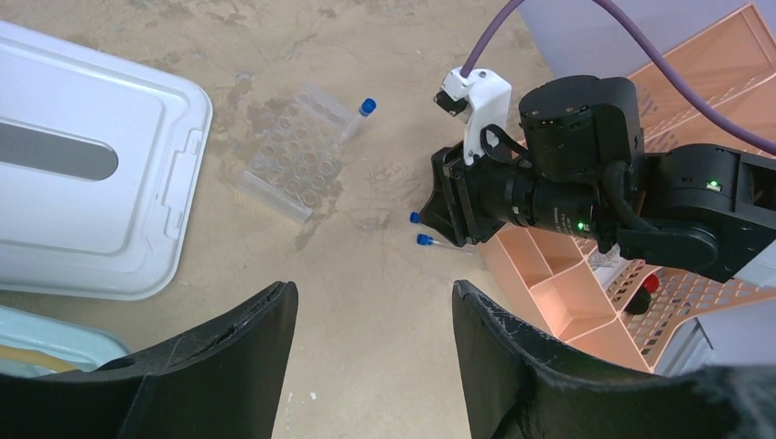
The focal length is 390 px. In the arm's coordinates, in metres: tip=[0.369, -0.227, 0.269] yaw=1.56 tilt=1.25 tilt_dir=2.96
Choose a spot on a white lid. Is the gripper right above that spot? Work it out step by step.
White lid: at (106, 119)
Going straight down, the gripper lands at: (257, 340)
Error right in the picture: about -0.151 m
Error up in the picture: about 0.175 m
Picture right, in the arm's axes = (cos(yaw), sin(yaw)) = (cos(1.56), sin(1.56)) = (0.011, 1.000)
Picture up, in the arm's axes = (-sin(yaw), cos(yaw)) = (-1.000, 0.011)
Move = error right * picture right + error up * picture up = -0.151 * (0.011, 1.000) + 0.175 * (-1.000, 0.011) = (-0.177, -0.149) m
Target = tip + move = (0.369, -0.227) + (-0.177, -0.149) = (0.192, -0.376) m
Distance to move = sqrt((-0.177)^2 + (-0.149)^2) = 0.231 m
Lined up (within 0.02 m)? 0.231 >= 0.02, so no
